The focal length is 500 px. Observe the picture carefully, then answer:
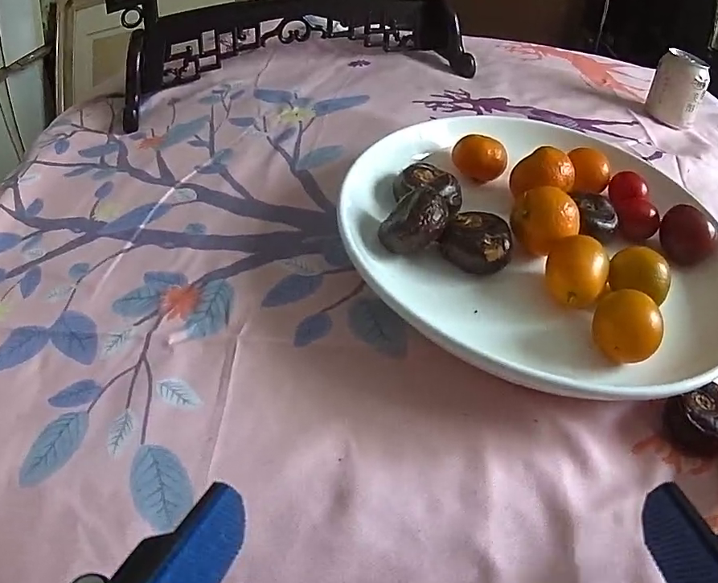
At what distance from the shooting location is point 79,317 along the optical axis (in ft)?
0.85

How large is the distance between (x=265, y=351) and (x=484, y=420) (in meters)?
0.11

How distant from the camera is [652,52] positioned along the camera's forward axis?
38.43 inches

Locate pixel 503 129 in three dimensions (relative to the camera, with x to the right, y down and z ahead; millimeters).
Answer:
(106, -125, 352)

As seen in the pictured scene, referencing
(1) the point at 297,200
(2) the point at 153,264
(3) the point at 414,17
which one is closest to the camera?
(2) the point at 153,264

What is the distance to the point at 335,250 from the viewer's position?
11.40 inches

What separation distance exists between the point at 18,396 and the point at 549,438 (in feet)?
0.90

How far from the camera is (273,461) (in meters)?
0.19

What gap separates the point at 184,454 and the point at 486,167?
0.828 ft

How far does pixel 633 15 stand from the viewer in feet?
3.07

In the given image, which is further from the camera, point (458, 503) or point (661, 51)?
point (661, 51)

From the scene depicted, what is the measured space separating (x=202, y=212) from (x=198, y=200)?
17 millimetres

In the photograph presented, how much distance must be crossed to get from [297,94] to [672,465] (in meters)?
0.44

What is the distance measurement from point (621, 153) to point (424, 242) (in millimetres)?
200

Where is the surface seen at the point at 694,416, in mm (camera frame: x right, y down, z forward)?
(152, 55, 182)

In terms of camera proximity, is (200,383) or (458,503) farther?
(200,383)

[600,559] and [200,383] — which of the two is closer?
[600,559]

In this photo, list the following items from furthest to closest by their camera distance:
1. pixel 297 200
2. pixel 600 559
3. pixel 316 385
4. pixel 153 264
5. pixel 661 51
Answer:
pixel 661 51, pixel 297 200, pixel 153 264, pixel 316 385, pixel 600 559

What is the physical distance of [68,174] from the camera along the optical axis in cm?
39.0

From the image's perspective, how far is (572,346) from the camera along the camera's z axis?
228mm

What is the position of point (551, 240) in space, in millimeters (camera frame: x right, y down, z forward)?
(104, -29, 255)

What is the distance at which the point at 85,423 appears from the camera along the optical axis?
20.6 centimetres

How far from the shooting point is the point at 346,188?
274mm
